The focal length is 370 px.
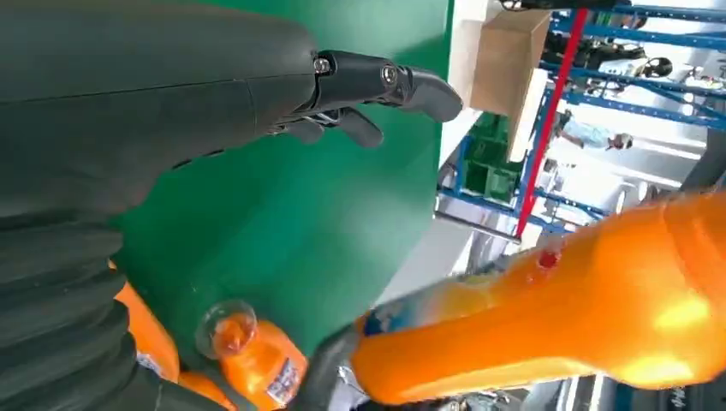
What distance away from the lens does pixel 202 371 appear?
388mm

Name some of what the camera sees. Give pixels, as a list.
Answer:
- held bottle [548, 325]

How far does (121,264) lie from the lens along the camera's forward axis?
280 mm

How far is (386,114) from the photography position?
0.586 meters
